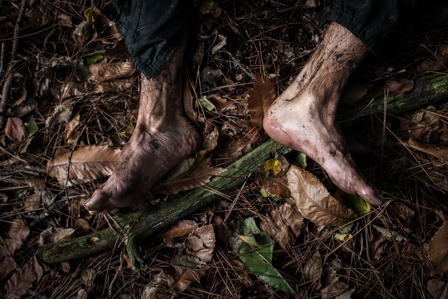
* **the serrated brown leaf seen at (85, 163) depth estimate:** 20.1 inches
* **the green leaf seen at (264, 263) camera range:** 17.3 inches
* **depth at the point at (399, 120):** 18.0 inches
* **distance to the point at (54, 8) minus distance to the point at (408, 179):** 6.8 inches
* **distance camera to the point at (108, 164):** 19.8 inches
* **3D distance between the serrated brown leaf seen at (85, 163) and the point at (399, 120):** 22.3 inches
